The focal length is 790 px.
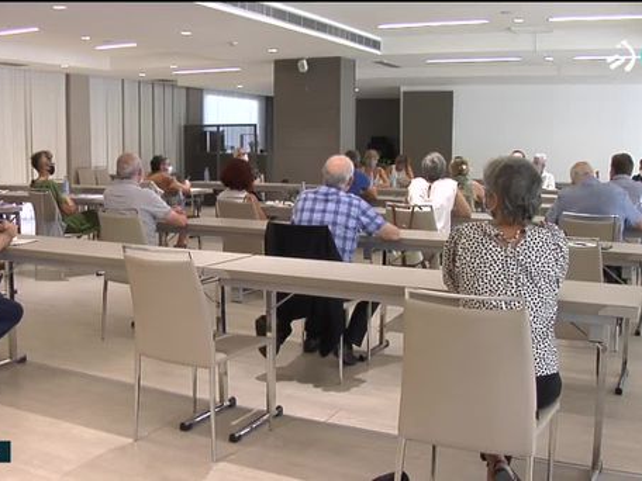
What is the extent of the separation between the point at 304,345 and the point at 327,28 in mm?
3422

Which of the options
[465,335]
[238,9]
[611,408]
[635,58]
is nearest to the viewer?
[238,9]

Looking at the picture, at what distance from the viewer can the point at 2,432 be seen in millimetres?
3235

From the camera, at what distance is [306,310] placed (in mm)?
3845

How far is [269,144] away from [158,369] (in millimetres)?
15430

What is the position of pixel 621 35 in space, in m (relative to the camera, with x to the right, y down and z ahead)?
(0.53, -0.36, 1.42)

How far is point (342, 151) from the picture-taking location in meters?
10.3

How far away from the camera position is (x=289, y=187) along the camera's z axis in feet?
30.6

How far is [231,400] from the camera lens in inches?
142

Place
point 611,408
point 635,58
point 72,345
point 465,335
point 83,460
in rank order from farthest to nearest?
point 72,345 → point 611,408 → point 83,460 → point 465,335 → point 635,58

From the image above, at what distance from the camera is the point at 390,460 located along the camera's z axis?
3023mm

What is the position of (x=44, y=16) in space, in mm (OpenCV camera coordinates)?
(-356, -289, 1009)

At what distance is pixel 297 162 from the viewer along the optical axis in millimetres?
10488

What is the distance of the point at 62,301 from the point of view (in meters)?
5.86

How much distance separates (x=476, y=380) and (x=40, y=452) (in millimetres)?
1773

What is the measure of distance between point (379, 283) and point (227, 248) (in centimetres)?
271

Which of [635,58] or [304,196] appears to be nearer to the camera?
[635,58]

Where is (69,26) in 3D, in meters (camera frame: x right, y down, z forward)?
(-0.35, -0.30, 1.09)

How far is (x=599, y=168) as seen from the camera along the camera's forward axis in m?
13.3

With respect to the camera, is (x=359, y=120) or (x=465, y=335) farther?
(x=359, y=120)

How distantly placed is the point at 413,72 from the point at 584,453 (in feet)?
31.7

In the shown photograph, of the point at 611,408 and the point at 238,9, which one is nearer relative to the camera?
the point at 238,9

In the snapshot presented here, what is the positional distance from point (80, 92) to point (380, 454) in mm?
11227
